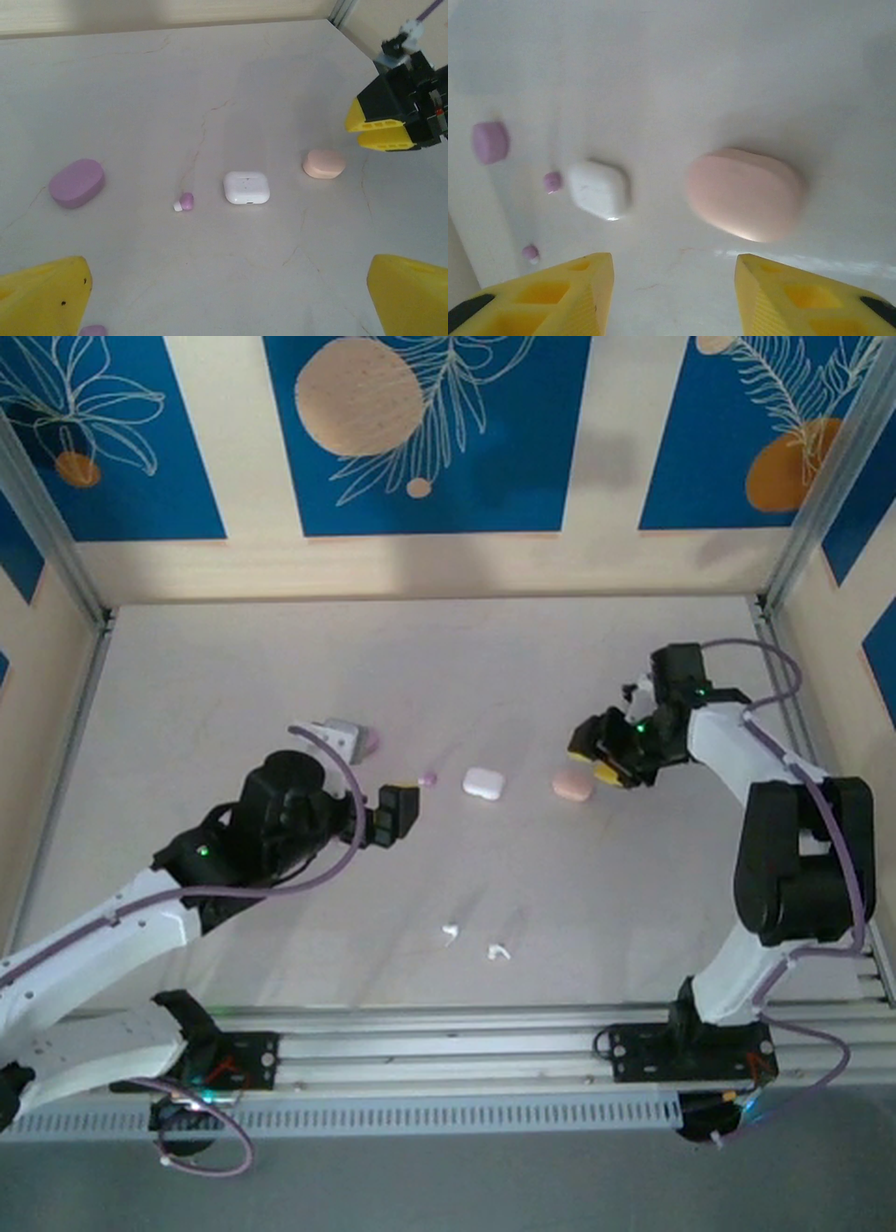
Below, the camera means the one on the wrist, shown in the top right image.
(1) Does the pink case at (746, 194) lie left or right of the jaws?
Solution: The side of the gripper that the pink case at (746, 194) is on is the right.
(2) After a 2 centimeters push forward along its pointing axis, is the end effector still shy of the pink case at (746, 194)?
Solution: yes
